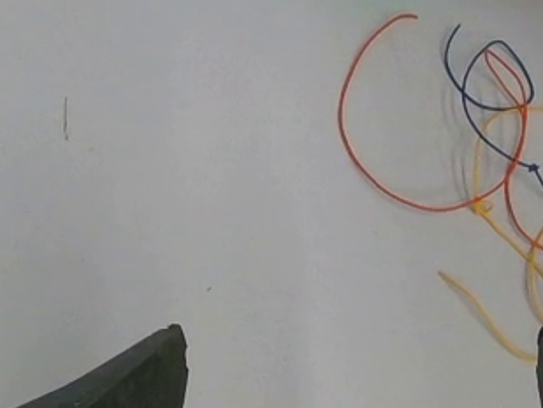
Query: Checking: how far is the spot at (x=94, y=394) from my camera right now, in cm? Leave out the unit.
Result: 10.6
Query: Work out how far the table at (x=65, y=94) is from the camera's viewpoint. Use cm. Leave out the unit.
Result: 40.8
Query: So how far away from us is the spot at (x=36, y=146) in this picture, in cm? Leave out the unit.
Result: 39.5
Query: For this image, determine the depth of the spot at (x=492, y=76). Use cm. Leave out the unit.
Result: 45.3
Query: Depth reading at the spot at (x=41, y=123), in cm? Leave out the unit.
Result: 40.0
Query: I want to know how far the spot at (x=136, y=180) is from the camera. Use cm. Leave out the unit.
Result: 39.6
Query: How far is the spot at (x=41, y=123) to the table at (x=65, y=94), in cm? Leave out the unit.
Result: 2.2
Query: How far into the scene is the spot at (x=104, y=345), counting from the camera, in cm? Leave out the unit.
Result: 36.3
